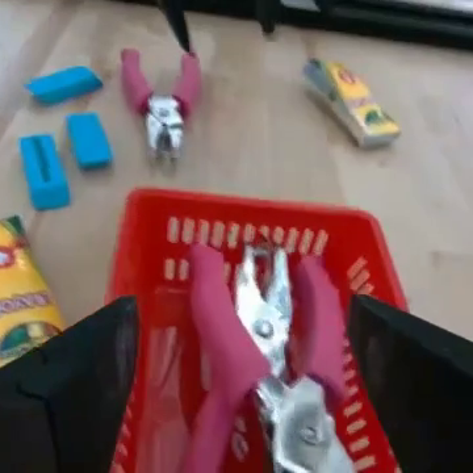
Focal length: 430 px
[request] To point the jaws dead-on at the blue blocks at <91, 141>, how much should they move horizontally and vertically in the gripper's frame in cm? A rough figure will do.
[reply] left 8, up 2
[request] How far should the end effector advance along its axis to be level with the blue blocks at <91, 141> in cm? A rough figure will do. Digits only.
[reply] 19
